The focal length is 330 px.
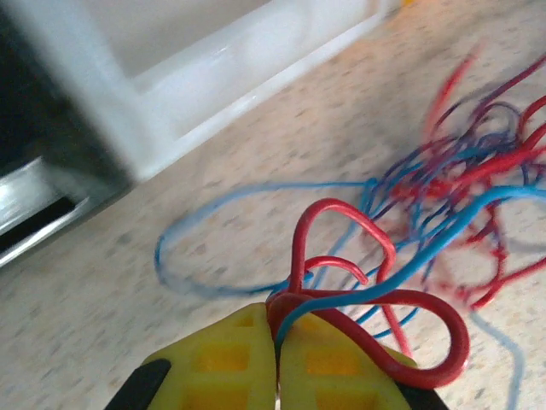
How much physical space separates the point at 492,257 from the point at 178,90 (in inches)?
6.94

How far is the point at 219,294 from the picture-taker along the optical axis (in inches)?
5.23

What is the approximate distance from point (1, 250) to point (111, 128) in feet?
0.141

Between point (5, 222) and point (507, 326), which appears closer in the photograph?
point (5, 222)

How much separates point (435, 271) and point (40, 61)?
172 millimetres

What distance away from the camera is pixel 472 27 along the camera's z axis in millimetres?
184

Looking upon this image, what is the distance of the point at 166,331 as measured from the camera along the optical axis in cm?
12.6

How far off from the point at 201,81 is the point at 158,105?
0.015 metres

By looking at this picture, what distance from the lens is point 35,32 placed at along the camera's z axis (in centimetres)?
6.3

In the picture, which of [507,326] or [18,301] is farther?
[507,326]

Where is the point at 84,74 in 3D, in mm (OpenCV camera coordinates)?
(-41, -29, 72)

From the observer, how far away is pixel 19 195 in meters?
0.082

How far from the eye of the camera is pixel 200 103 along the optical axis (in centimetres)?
9.8

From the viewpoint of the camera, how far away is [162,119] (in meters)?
0.092

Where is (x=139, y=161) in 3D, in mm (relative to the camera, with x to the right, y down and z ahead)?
(-38, -12, 94)

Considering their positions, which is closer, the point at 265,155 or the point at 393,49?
the point at 265,155

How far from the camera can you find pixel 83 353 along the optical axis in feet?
0.386

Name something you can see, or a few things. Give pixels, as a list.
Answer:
- blue wire (381, 289)
